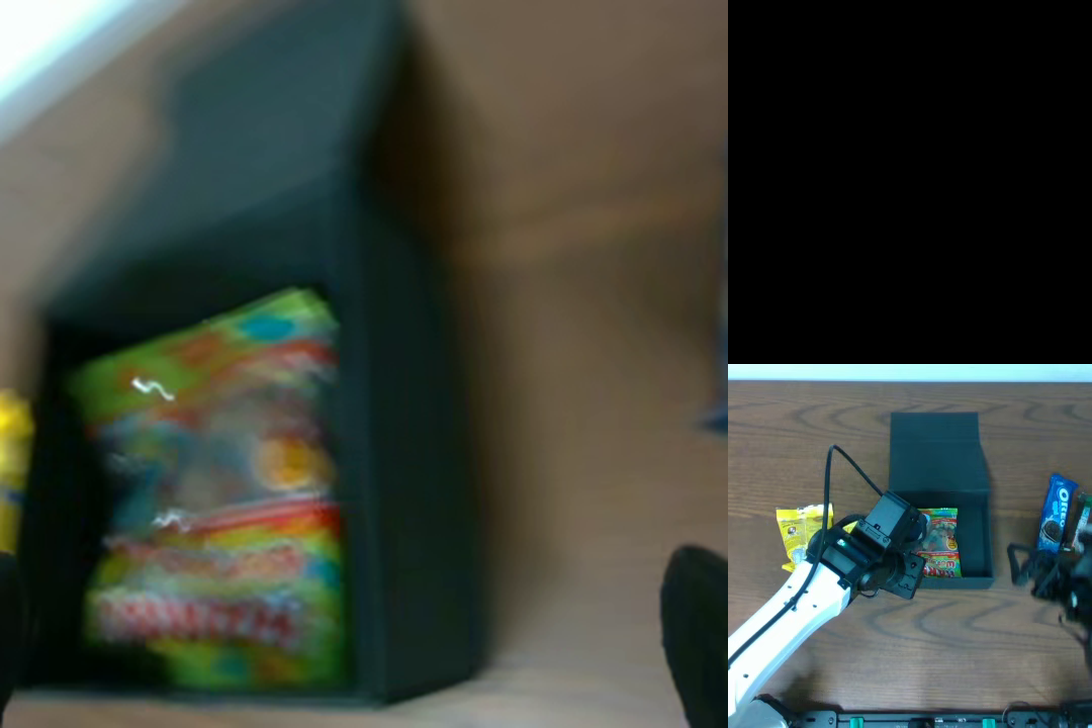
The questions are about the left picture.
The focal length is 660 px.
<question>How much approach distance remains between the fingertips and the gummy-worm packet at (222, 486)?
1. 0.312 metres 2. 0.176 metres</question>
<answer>2. 0.176 metres</answer>
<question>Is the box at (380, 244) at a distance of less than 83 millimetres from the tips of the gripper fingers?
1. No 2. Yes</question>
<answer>1. No</answer>
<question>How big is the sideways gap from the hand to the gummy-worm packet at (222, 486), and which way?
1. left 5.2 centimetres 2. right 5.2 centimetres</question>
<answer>1. left 5.2 centimetres</answer>
